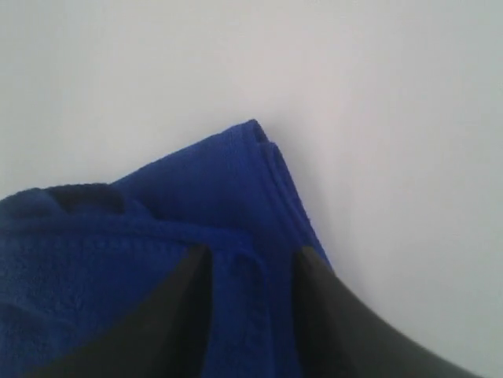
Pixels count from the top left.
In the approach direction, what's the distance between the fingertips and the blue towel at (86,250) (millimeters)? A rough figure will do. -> 26
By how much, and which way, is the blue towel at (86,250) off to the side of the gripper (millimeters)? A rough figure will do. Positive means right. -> -61
